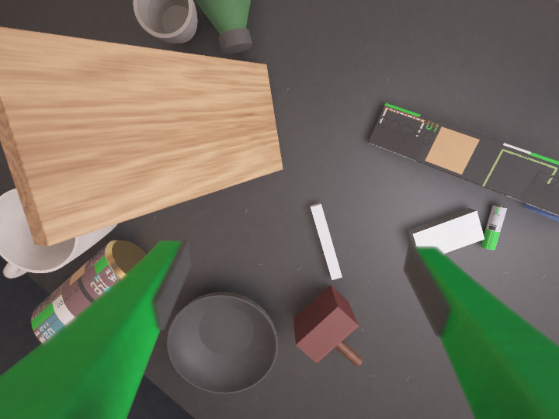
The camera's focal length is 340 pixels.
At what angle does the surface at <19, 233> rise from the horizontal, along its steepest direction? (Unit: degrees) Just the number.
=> 87
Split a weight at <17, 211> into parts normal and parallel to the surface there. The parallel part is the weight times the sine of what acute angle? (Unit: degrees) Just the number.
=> 87
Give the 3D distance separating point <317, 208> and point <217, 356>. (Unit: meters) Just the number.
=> 0.23
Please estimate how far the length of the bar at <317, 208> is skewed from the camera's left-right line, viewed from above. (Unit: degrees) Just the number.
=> 73
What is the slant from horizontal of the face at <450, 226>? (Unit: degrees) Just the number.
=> 0
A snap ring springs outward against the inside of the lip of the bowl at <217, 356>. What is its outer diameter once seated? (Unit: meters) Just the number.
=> 0.12
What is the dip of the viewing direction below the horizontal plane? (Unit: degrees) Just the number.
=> 78
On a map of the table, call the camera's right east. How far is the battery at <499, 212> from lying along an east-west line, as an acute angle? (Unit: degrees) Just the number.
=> 82
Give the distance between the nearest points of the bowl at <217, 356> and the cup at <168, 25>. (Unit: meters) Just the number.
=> 0.26
